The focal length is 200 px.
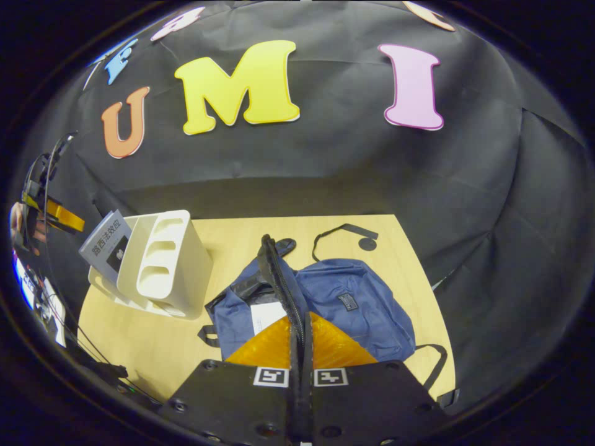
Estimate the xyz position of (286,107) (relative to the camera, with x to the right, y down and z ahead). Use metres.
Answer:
(-0.029, -0.355, 0.469)

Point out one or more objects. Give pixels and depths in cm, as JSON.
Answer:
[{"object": "blue schoolbag", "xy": [352, 303], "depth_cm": 38.6}, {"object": "white book", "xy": [265, 316], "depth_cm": 38.9}, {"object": "table", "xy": [154, 347], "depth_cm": 32.8}, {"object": "bookshelf", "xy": [167, 266], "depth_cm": 35.5}, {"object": "black strap", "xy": [357, 230], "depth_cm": 65.8}]

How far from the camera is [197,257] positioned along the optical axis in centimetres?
47.1

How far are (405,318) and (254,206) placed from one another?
60.8 centimetres

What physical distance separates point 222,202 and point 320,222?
364 millimetres

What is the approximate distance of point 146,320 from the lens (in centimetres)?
39.5

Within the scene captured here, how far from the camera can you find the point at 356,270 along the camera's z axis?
45.1 cm

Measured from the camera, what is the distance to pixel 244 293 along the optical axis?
1.389ft

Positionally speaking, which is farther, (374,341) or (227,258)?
(227,258)

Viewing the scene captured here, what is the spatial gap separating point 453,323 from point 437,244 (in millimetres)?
425

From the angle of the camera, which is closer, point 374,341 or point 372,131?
point 374,341

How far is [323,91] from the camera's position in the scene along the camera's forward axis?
42.6 centimetres

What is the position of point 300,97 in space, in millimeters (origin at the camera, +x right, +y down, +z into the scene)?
(8, -378, 445)

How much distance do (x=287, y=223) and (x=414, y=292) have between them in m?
0.483

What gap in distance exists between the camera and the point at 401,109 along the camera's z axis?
0.413m

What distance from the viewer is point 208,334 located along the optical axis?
14.71 inches

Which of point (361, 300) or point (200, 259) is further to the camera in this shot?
point (200, 259)

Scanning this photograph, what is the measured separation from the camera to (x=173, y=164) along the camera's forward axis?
611 mm
